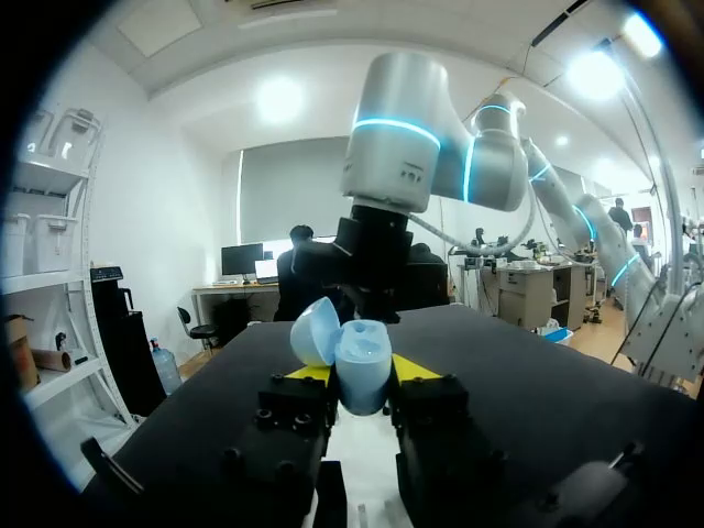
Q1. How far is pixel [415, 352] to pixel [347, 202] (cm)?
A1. About 248.3 cm

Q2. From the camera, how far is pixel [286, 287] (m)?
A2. About 1.631 m

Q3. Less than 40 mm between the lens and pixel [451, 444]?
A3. No

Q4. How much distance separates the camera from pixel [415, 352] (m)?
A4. About 0.399 m

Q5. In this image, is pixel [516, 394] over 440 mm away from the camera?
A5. No

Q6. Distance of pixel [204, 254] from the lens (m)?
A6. About 2.196 m

